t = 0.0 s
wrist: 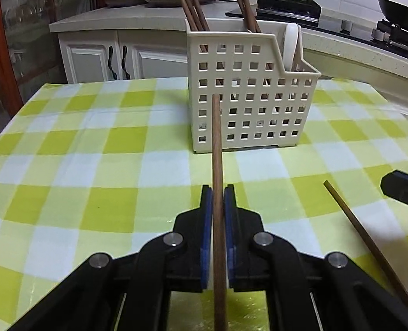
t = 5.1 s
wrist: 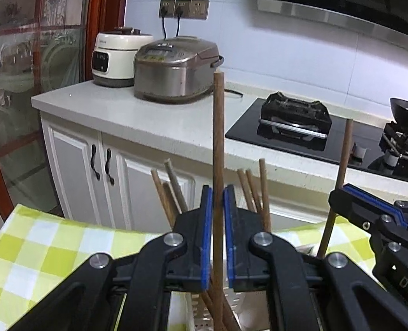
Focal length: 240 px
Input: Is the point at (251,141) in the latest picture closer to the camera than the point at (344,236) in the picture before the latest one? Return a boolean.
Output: False
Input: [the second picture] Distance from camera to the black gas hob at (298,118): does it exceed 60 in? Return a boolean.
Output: False
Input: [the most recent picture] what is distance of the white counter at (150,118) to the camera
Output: About 25.6 in
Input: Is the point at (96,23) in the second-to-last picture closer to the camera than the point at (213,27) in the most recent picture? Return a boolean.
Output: True
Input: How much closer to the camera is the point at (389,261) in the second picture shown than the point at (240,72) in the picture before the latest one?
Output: 5.7 in
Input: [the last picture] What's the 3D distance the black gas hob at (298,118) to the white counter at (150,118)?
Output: About 16.8 in
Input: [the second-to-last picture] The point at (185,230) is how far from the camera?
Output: About 3.6 in
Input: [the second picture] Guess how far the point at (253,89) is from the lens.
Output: About 38.7 in
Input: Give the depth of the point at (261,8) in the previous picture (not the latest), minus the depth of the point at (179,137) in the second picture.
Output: 3.4 in
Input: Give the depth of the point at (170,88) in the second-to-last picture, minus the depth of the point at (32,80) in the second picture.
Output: -16.6 in
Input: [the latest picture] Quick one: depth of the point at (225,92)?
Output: About 38.3 in
